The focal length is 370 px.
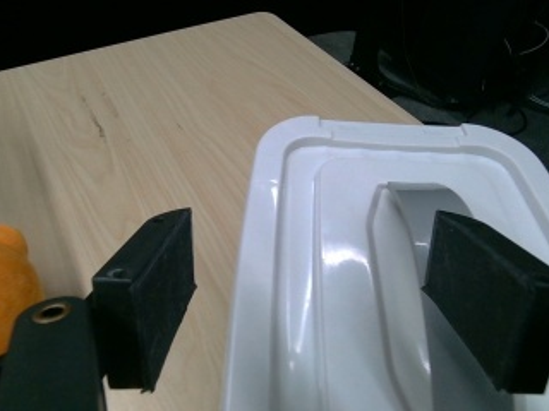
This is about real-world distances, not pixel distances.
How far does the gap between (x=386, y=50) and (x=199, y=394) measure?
167.7 centimetres

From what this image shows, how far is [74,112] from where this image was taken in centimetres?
44.2

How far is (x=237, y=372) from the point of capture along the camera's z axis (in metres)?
0.141

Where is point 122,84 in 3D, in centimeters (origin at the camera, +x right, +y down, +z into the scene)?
(-19.8, -15.8, 48.3)

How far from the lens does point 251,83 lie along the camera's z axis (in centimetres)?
49.7

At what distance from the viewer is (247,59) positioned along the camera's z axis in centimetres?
53.8

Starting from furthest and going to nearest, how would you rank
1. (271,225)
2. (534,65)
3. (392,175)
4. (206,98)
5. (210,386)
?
(534,65)
(206,98)
(210,386)
(392,175)
(271,225)

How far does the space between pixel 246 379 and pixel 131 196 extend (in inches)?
10.53

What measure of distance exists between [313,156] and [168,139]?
246 mm

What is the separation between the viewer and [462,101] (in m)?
1.586

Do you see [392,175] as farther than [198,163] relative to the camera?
No

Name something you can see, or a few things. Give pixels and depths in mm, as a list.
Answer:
- white lid [323,283]: 174 mm

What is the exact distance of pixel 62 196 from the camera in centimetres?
35.9

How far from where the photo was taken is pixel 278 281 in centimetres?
16.9

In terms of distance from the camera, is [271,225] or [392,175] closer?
[271,225]

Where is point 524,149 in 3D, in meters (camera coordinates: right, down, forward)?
(0.151, -0.034, 0.224)

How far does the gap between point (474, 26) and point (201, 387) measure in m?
1.597

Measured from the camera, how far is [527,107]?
1693 millimetres
